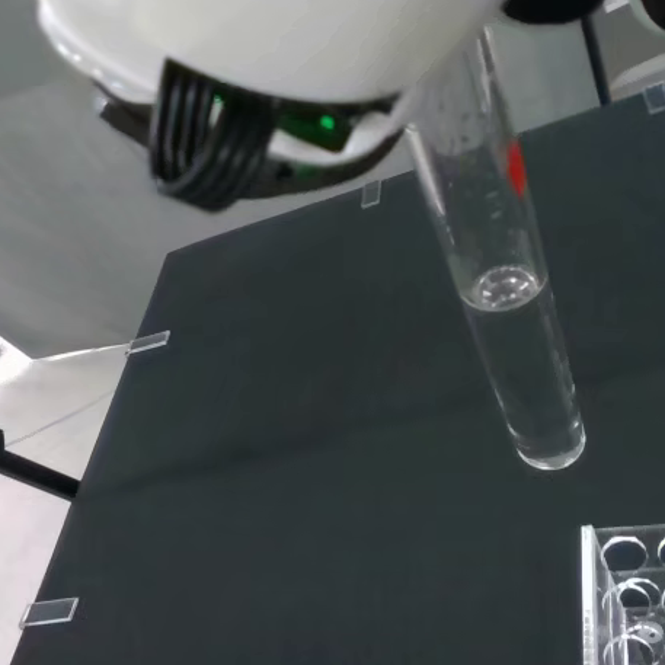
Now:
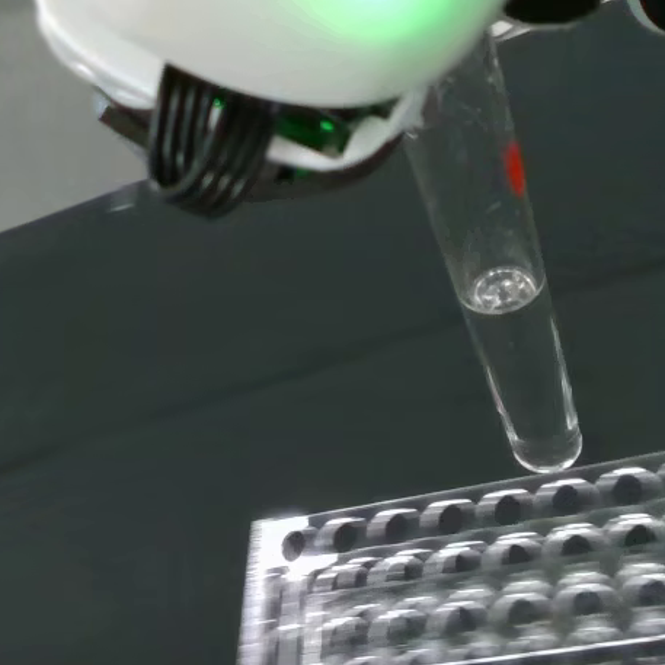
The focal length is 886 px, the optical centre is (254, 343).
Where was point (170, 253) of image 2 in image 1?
[428, 248]
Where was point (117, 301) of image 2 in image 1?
[374, 294]
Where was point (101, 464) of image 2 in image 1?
[369, 454]
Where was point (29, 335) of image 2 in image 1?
[285, 323]
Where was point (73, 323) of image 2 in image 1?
[329, 314]
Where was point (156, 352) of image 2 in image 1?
[420, 347]
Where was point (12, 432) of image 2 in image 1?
[275, 417]
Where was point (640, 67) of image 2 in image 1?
out of view
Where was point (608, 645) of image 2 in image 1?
out of view
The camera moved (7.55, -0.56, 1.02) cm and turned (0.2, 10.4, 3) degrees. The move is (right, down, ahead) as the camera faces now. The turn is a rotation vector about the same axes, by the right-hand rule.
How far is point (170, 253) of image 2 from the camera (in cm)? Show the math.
In image 1: (428, 248)
Lens distortion: small
With the camera's turn undone = (428, 248) rotated by (-0.2, -10.4, -3) degrees = (260, 248)
Shift in x = 260 - 170 = 90 px
Pixels from centre = 260 - 254 = 6 px
Depth = (focal length × move right - pixels from centre × move ahead) / shift = (886 × 7.55 - 6 × 1.02) / 90 = (6689.3 - 6.12) / 90 = 6683.18 / 90 = 74.3 cm
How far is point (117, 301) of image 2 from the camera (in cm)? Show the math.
In image 1: (374, 294)
Lens distortion: small
With the camera's turn undone = (374, 294) rotated by (-0.2, -10.4, -3) degrees = (210, 296)
Shift in x = 210 - 117 = 93 px
Pixels from centre = 210 - 254 = -44 px
Depth = (focal length × move right - pixels from centre × move ahead) / shift = (886 × 7.55 - (-44) × 1.02) / 93 = (6689.3 - (-44.88)) / 93 = 6734.18 / 93 = 72.4 cm
